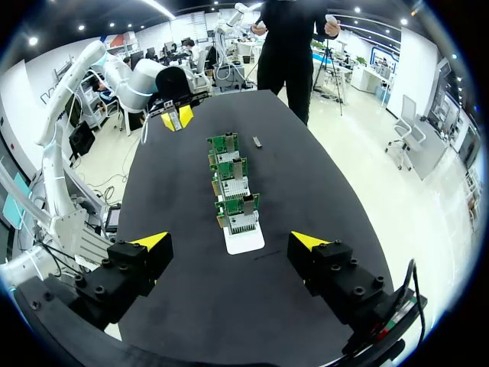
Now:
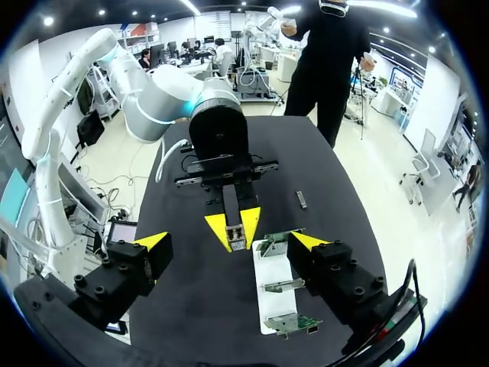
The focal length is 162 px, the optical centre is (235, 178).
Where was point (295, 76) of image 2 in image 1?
[261, 60]
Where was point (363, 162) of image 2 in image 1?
[344, 135]
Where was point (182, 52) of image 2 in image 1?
[161, 56]
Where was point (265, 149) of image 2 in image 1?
[228, 114]
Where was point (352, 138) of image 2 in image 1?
[332, 116]
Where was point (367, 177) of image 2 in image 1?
[349, 148]
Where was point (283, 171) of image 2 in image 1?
[242, 126]
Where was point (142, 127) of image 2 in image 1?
[130, 99]
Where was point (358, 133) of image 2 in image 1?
[338, 110]
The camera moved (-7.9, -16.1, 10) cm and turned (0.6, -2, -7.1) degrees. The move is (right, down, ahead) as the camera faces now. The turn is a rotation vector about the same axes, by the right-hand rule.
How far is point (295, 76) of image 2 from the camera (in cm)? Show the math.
Match in image 1: (261, 60)
Lens distortion: too large to triangulate
Depth ≈ 91.9 cm
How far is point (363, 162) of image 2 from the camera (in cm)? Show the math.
Match in image 1: (344, 135)
Lens distortion: too large to triangulate
Depth ≈ 156.8 cm
